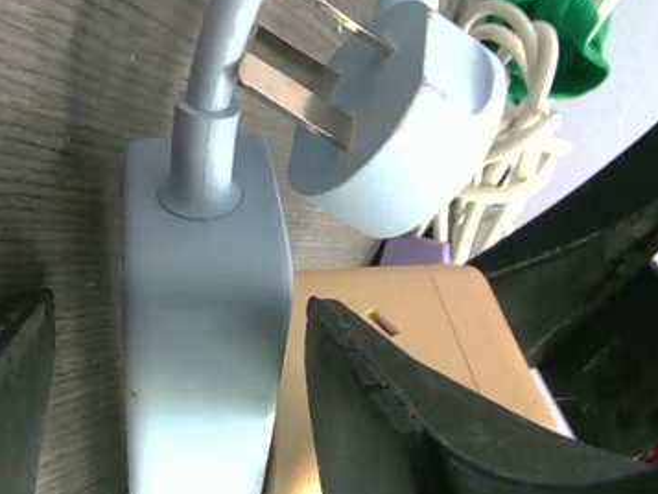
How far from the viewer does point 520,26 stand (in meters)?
0.371

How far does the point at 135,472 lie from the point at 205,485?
14 millimetres

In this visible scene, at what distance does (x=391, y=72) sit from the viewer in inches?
4.85

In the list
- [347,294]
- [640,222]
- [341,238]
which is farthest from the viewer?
[341,238]

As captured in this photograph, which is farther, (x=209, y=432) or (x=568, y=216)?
(x=568, y=216)

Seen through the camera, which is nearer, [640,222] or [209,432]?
[209,432]

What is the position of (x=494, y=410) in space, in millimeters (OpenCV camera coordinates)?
(17, 18, 91)

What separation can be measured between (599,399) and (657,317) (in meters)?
0.029

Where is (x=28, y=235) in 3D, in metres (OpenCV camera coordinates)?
(-0.053, -0.002, 0.134)

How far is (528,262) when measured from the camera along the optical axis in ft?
0.732

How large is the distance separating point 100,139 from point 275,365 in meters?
0.053

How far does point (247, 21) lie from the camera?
0.381ft

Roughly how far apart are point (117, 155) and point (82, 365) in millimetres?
51

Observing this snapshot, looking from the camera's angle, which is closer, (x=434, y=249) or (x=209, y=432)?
(x=209, y=432)

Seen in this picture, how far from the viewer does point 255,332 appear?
5.07 inches

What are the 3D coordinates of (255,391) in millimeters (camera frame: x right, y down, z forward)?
(-13, 25, 138)

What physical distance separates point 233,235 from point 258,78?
25mm

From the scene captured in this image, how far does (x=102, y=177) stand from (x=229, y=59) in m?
0.046

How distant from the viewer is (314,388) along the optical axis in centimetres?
9.9

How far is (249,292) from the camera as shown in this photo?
0.125 m

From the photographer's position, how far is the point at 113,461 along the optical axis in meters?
0.212

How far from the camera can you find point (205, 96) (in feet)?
0.392

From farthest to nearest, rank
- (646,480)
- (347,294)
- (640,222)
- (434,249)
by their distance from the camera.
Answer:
(434,249) > (640,222) > (347,294) > (646,480)
